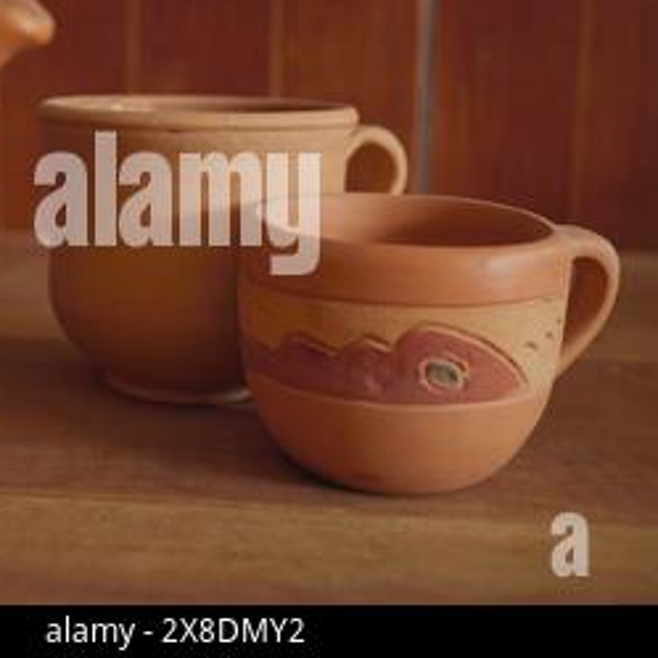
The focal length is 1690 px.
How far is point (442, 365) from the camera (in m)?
0.479
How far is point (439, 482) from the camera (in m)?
0.498
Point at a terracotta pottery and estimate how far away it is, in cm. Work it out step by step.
Position in the image: (418, 336)
Opposite edges: (255, 397), (617, 265)
Size in the image = sqrt((617 - 255)^2 + (397 - 265)^2) = 385 px
Actual size: about 11.1 cm
Depth = focal length * actual size / size in the image = 1690 * 11.1 / 385 = 48.7 cm
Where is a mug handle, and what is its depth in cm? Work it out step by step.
Position in the image: (587, 292)
Opposite edges: (561, 373), (595, 233)
Size in the image = sqrt((595 - 561)^2 + (373 - 233)^2) = 144 px
Actual size: about 4.5 cm
Depth = focal length * actual size / size in the image = 1690 * 4.5 / 144 = 52.8 cm
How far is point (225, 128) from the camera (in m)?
0.548
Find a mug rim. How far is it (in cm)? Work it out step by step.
Position in the image: (424, 260)
Opposite edges: (244, 257), (569, 262)
Size in the image = sqrt((569 - 244)^2 + (262 - 257)^2) = 325 px
Actual size: about 9.2 cm
Depth = focal length * actual size / size in the image = 1690 * 9.2 / 325 = 47.8 cm
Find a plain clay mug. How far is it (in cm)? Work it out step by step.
Position in the image: (186, 284)
Opposite edges: (104, 376), (268, 99)
Size in the image = sqrt((268 - 104)^2 + (376 - 99)^2) = 322 px
Actual size: about 10.7 cm
Depth = focal length * actual size / size in the image = 1690 * 10.7 / 322 = 56.2 cm
